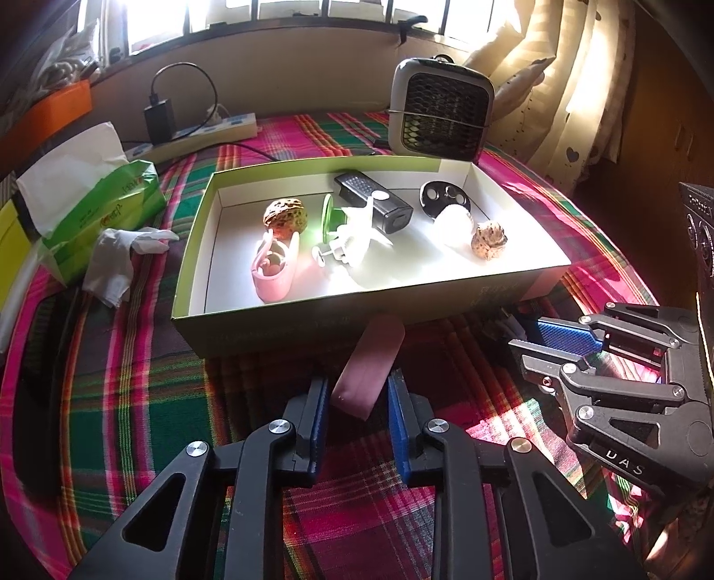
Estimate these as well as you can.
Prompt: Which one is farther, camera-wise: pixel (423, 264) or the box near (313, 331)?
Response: pixel (423, 264)

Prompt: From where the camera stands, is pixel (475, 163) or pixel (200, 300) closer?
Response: pixel (200, 300)

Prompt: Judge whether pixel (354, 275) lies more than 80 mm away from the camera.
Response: yes

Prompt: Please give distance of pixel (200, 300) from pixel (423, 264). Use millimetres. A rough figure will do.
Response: 142 mm

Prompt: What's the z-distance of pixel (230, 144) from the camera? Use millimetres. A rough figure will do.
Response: 310 mm

